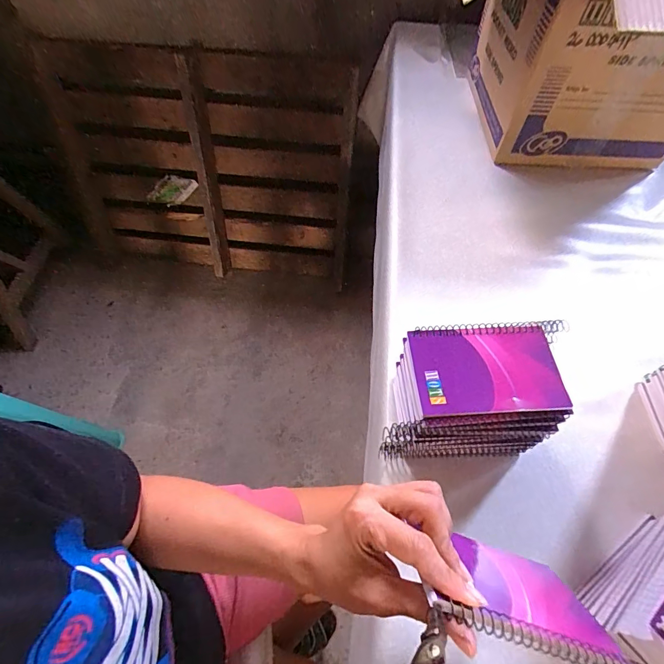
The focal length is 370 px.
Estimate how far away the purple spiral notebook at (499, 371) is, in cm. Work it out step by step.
Edges: (411, 375), (557, 366)
Actual span ≈ 13.0 cm
Apparent span = √((557 − 411)² + (375 − 366)²) = 146 px
Distance = focal length × actual span / apparent span = 370 × 13.0 / 146 = 32.9 cm
